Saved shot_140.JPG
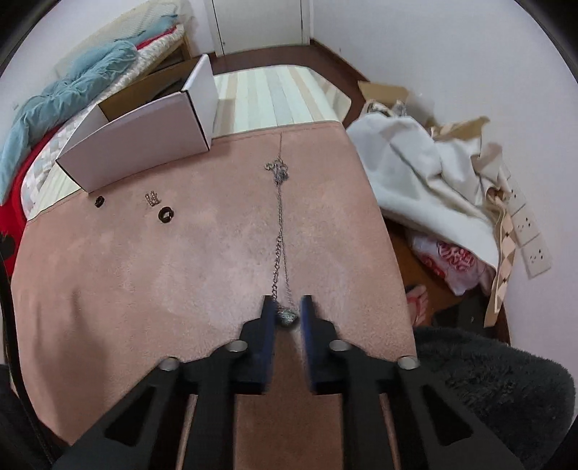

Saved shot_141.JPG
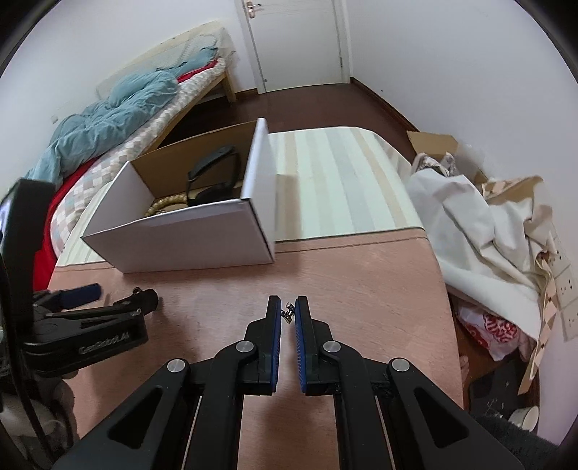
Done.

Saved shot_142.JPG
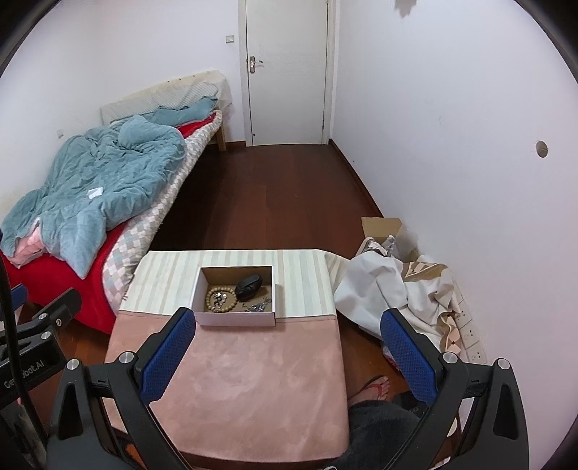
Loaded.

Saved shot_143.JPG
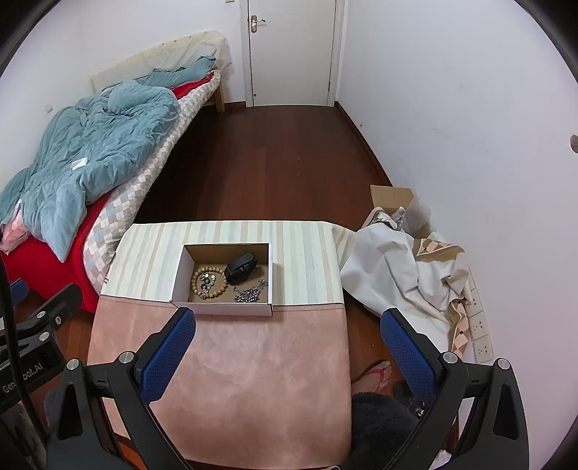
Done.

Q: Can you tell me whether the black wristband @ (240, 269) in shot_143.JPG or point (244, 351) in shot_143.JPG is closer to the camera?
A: point (244, 351) in shot_143.JPG
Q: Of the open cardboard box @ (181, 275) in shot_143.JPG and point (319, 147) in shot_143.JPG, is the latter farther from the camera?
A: Yes
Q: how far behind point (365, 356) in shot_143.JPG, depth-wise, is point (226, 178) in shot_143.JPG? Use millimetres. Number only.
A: 568
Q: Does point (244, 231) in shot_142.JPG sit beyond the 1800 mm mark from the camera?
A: No
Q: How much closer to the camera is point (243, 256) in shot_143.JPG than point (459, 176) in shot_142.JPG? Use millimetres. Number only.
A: 206
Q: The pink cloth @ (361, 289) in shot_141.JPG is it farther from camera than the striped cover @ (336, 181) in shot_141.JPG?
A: No
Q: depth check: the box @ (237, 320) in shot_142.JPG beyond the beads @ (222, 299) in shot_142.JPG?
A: No
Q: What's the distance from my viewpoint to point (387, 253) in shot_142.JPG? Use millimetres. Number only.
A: 970
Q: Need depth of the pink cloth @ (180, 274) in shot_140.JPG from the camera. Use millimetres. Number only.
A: 143
